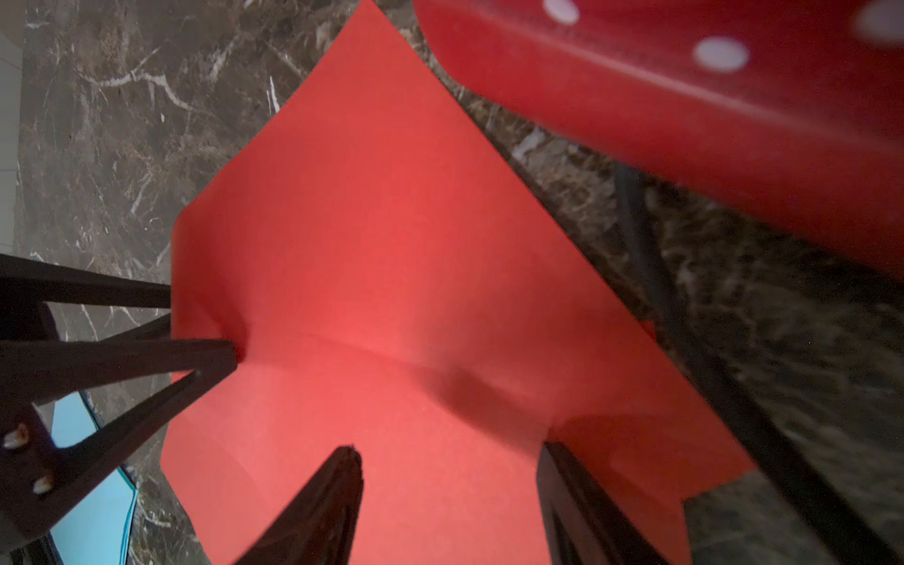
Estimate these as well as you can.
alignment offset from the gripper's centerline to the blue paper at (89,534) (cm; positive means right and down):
[-33.3, 23.7]
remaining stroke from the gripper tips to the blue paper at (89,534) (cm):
9.8
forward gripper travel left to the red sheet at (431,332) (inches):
1.3
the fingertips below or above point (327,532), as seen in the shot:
above
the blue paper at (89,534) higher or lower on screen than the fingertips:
lower
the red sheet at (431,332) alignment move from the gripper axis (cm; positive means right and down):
[-0.7, -2.1]
